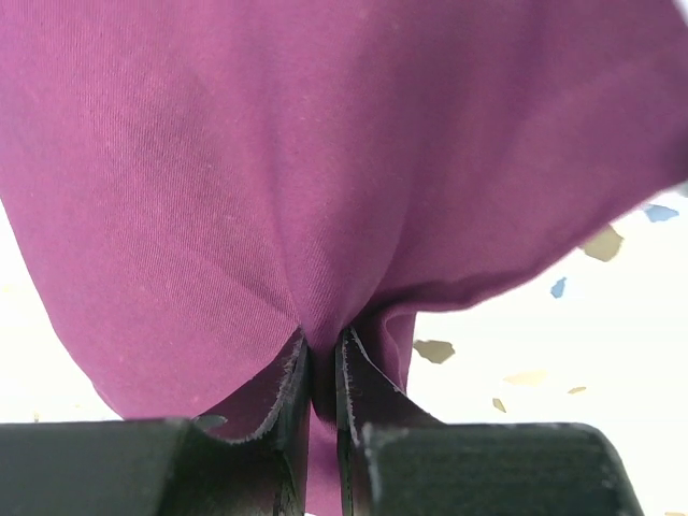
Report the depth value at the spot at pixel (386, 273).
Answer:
14.5 centimeters
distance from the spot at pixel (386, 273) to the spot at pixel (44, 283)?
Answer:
14.5 centimeters
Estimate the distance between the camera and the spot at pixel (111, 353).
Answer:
17.8 centimeters
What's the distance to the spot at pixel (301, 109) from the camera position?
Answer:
11.8 centimeters
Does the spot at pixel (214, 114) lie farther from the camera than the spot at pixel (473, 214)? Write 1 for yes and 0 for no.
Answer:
0
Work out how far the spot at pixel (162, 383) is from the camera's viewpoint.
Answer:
17.7 centimeters
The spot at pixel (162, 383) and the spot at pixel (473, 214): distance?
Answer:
14.4 centimeters
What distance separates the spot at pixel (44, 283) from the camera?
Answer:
17.5 centimeters
